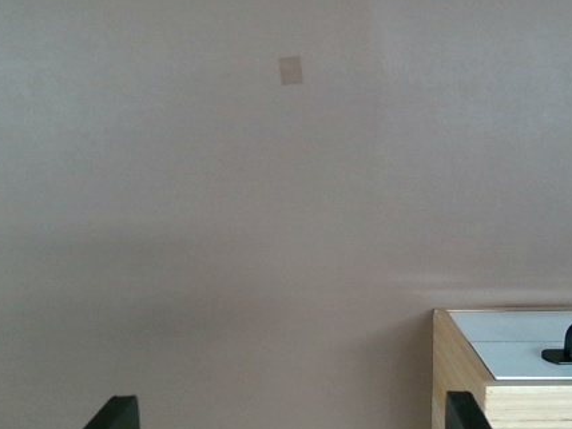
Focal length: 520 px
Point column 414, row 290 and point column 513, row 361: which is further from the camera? point column 414, row 290
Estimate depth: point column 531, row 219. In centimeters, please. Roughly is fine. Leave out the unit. 57
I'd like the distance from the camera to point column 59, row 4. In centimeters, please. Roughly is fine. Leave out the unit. 57
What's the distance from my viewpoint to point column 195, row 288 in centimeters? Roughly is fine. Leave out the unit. 61
